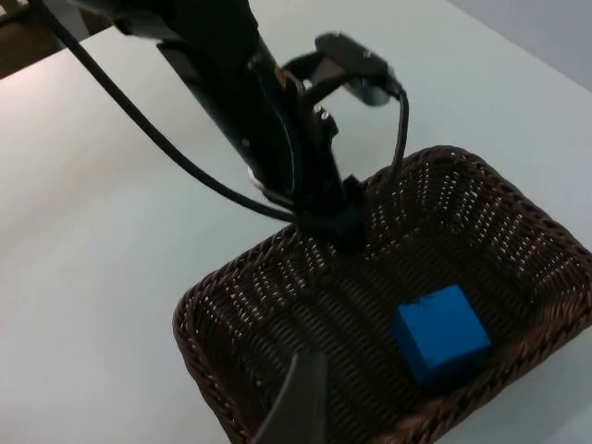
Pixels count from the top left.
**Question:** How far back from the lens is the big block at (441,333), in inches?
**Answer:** 16 in

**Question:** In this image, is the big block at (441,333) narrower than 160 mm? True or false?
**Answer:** True

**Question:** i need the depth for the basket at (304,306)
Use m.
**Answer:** 0.49 m

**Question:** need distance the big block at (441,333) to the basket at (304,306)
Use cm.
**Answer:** 13 cm

